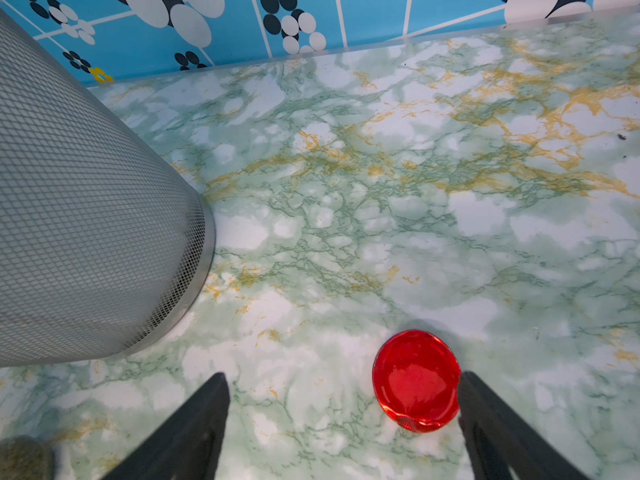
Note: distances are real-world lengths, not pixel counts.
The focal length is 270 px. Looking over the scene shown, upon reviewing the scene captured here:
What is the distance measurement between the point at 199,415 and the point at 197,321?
0.664ft

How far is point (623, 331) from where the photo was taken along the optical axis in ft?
0.57

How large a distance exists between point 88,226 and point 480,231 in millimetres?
291

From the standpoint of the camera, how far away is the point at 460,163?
252 mm

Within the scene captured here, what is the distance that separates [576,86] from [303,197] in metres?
0.29

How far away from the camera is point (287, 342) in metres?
0.23

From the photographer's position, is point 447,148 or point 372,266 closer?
point 372,266

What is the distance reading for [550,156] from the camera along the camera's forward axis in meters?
0.23

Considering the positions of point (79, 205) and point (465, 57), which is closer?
point (79, 205)

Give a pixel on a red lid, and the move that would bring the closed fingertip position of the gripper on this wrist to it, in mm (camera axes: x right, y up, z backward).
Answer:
(416, 381), offset (61, -43, -89)

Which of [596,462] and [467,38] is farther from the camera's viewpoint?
[467,38]

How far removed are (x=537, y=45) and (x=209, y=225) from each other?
1.324ft

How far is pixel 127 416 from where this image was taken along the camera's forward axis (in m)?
0.25

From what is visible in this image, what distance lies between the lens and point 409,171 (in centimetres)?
26.3

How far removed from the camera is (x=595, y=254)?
0.641ft

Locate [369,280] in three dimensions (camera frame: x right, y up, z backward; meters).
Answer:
(0.045, -0.033, -0.234)

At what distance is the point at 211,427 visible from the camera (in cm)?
8.8

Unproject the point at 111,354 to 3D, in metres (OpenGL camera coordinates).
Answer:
(-0.187, -0.096, -0.256)
